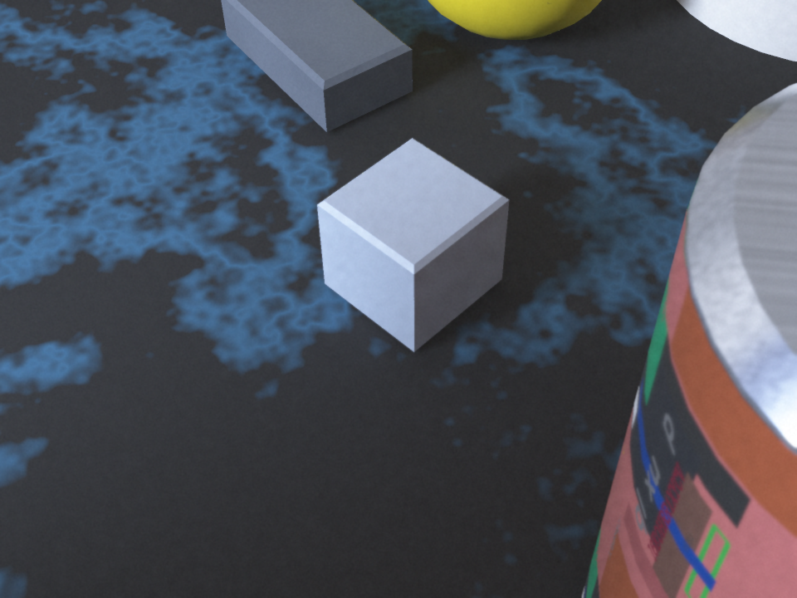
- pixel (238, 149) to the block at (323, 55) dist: 1.3 inches
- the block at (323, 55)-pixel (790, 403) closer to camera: pixel (790, 403)
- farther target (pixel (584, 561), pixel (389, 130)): pixel (389, 130)
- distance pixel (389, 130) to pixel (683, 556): 7.1 inches
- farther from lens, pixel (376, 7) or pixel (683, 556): pixel (376, 7)
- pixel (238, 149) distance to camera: 11.1 inches
